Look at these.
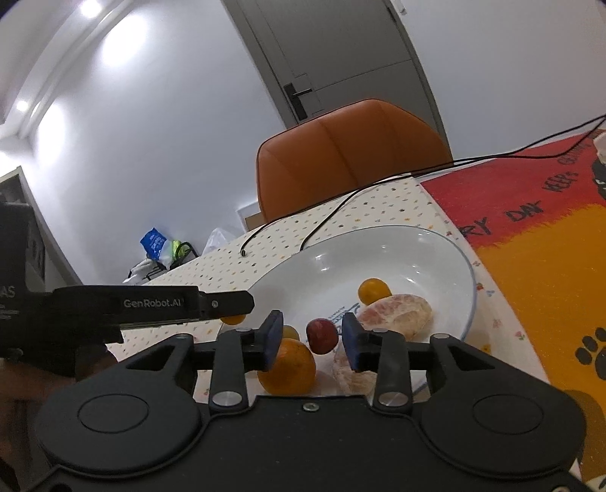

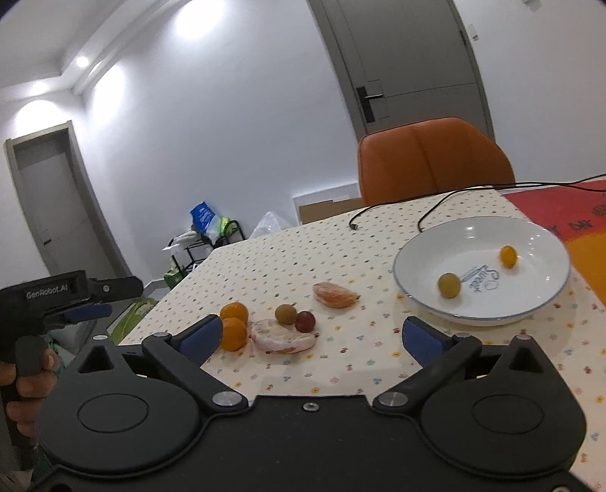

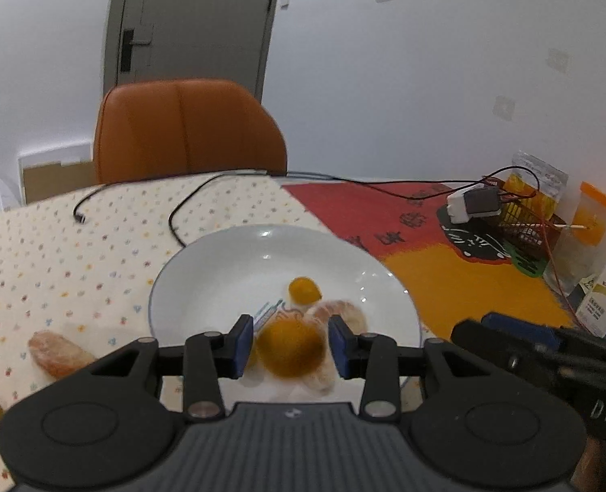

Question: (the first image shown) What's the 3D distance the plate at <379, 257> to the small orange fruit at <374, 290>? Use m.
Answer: 0.047 m

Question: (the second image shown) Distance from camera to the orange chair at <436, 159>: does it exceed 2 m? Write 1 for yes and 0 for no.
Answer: 0

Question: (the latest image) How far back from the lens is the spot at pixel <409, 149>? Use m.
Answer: 0.822 m

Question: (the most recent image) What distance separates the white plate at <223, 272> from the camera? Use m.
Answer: 0.253 m

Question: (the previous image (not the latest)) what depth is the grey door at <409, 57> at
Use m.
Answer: 1.284 m

